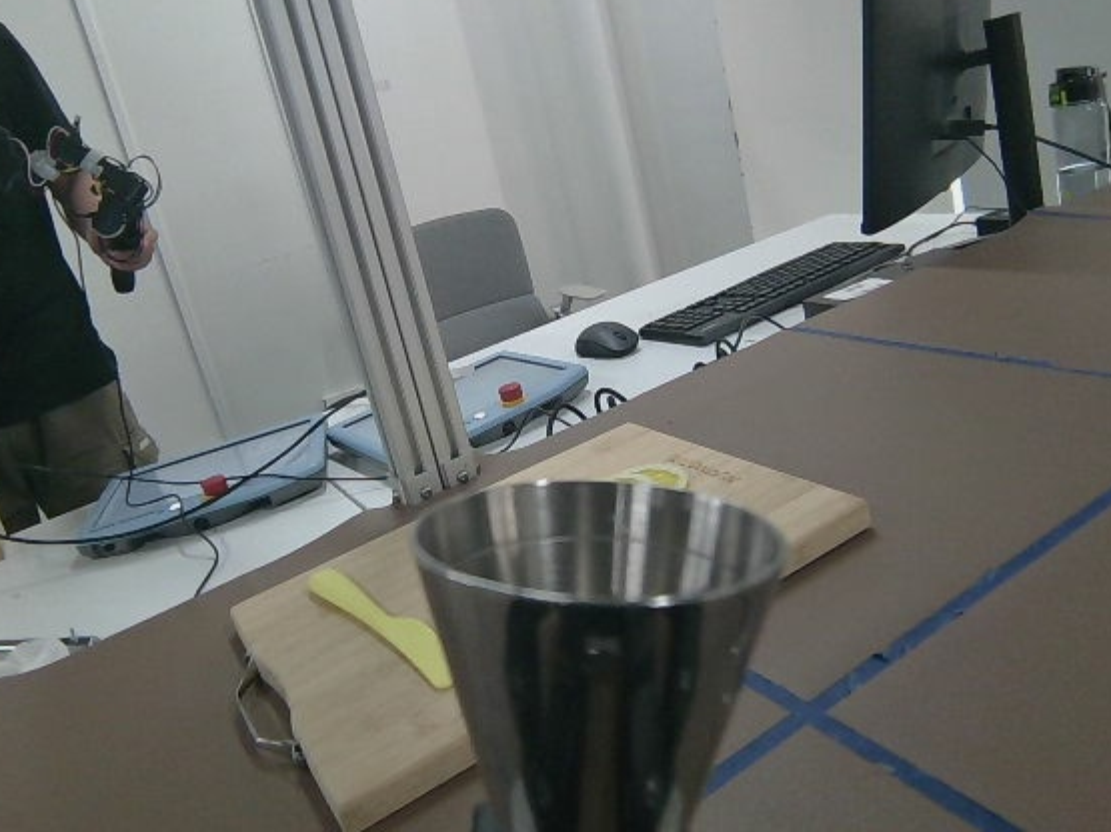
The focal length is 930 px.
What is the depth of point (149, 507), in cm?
111.1
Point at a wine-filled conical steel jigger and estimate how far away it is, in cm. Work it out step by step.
Location: (597, 607)
Endpoints: (449, 657), (747, 657)
Apparent size = 747 - 449 = 298 px
True size ≈ 6.2 cm
Depth = focal length × true size / apparent size = 930 × 6.2 / 298 = 19.3 cm
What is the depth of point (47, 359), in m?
1.486
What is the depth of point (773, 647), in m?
0.459
